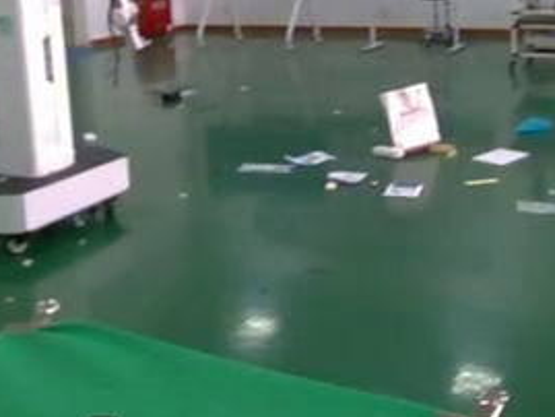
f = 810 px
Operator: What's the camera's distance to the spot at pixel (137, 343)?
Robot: 0.94 meters.
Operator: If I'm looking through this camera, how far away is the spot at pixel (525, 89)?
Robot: 5.60 meters.
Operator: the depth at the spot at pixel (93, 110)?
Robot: 5.57 meters.
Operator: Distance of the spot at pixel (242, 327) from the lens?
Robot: 2.55 meters.
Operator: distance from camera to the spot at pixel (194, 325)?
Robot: 2.58 meters.
